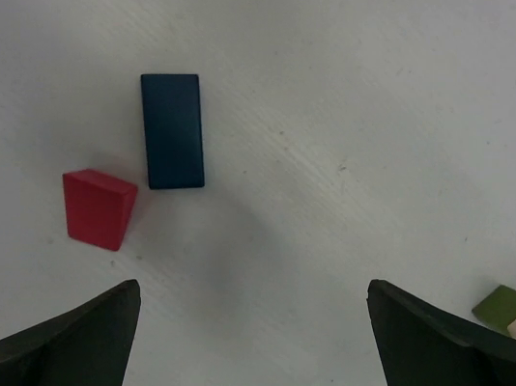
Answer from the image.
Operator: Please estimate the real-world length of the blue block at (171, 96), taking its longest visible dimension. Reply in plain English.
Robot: At full length, the blue block at (171, 96) measures close to 58 mm.
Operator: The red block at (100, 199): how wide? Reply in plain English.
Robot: In reality, the red block at (100, 199) is 33 mm wide.
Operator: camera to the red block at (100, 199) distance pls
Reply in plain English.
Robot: From the look of it, the red block at (100, 199) is 194 mm from the camera.
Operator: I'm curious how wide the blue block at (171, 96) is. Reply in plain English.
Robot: From the image, the width of the blue block at (171, 96) is estimated at 29 mm.
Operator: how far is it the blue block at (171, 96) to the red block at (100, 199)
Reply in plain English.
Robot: The distance from the blue block at (171, 96) to the red block at (100, 199) is 64 mm.
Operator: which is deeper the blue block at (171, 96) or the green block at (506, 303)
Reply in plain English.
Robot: Between the blue block at (171, 96) and the green block at (506, 303), the object deeper in the scene is the green block.
